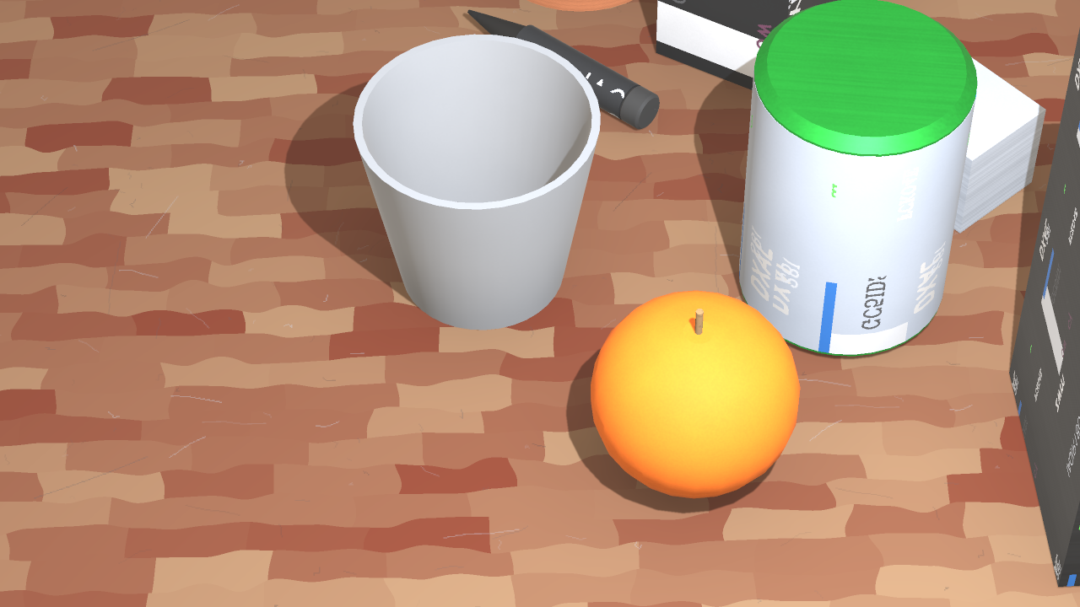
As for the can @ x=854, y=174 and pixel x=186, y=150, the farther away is pixel x=186, y=150.
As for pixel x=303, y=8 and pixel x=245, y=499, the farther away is pixel x=303, y=8.
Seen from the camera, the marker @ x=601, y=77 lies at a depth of 976 millimetres.
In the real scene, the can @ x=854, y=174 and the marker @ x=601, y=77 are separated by 174 millimetres, point to point.
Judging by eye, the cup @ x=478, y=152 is 930 millimetres from the camera.
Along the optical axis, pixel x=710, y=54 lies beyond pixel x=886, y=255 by 130 millimetres.
